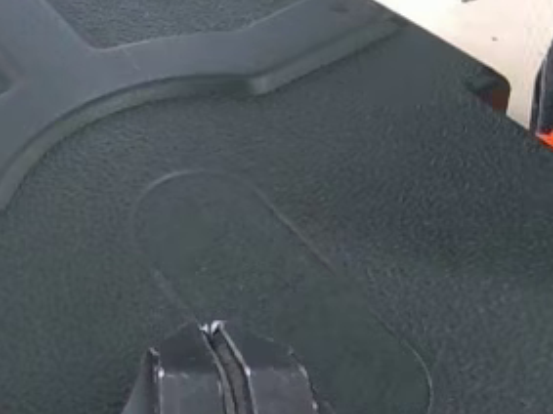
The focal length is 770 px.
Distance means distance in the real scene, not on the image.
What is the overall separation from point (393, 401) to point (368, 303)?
1.8 cm

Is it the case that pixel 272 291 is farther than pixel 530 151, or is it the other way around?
pixel 530 151

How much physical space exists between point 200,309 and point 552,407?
5.1 centimetres

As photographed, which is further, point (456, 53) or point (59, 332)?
point (456, 53)

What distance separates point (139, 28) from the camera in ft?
0.535

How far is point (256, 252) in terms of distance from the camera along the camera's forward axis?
5.05 inches

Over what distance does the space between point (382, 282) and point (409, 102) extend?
45 mm

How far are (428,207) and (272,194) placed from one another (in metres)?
0.027

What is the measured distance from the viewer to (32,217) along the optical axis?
12.8 centimetres

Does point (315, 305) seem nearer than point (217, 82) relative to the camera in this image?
Yes

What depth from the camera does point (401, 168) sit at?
0.476ft

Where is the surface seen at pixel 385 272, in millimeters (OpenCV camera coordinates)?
(17, 11, 128)

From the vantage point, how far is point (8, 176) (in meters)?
0.132

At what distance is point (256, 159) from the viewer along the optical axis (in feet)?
0.468

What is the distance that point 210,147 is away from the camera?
0.472 ft

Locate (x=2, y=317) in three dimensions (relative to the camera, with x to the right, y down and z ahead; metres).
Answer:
(-0.042, 0.017, 0.114)

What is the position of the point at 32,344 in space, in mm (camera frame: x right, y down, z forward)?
(-36, 20, 111)

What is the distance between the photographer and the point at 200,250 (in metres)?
0.128

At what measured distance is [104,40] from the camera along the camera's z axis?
159 mm

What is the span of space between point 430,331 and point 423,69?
6.5cm
